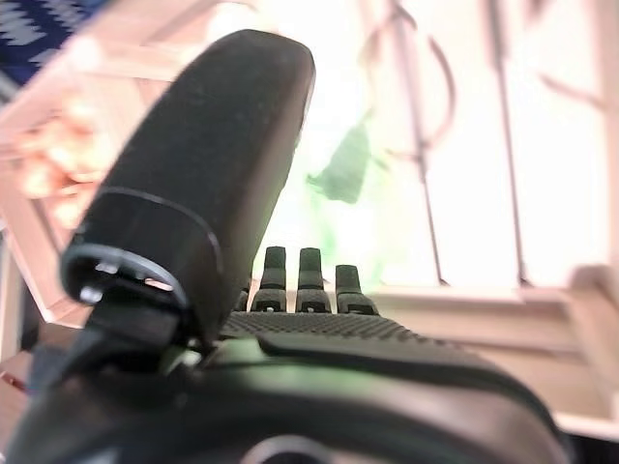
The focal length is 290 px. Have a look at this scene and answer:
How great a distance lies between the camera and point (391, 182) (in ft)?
1.087

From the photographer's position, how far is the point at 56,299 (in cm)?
62.0

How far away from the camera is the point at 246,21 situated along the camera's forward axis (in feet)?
1.028

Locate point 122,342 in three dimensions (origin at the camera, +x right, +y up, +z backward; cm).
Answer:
(-2.9, -2.0, -5.2)

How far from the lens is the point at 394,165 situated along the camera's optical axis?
0.323m

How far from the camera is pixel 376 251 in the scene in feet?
1.201

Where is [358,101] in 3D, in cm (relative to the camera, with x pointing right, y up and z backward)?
(8.2, 14.4, -31.8)

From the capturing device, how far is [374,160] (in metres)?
0.330

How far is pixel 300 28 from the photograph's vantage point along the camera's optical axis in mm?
317

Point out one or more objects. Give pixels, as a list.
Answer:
- blurred green leaf [341,170]

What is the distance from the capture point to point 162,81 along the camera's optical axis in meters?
0.388
